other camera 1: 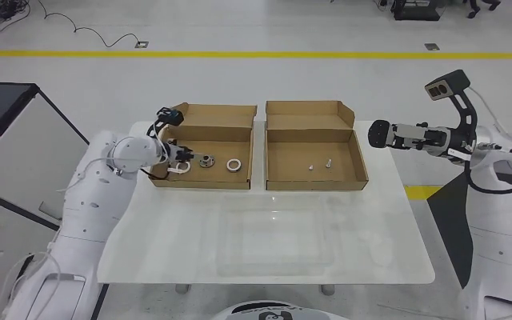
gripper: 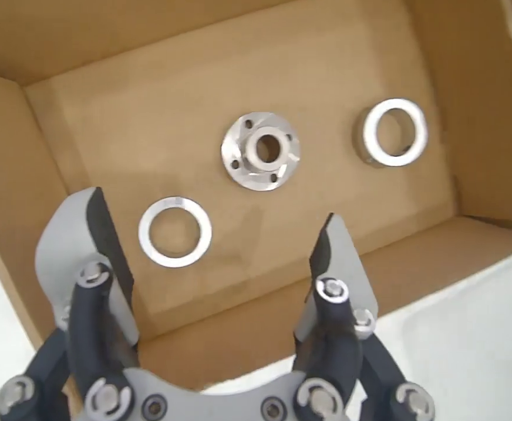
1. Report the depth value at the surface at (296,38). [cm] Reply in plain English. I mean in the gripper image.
Somewhere near 21.2 centimeters.
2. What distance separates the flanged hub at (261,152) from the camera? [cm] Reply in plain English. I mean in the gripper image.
That's 20.5 centimeters.
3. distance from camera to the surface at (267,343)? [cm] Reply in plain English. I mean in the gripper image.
Its depth is about 17.5 centimeters.
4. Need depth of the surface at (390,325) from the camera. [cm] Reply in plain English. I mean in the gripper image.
Maybe 25.7 centimeters.
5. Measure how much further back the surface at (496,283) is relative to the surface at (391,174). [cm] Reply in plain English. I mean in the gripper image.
About 4.3 centimeters.
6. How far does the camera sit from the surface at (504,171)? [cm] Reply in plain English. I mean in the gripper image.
21.3 centimeters, roughly.
